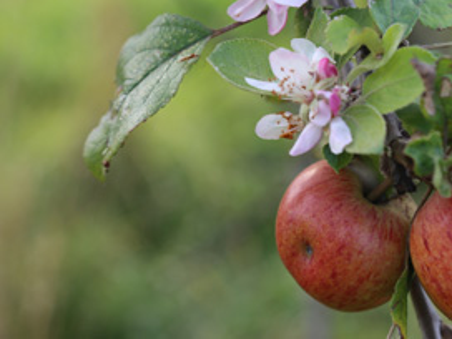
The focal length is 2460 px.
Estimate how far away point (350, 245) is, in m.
0.875
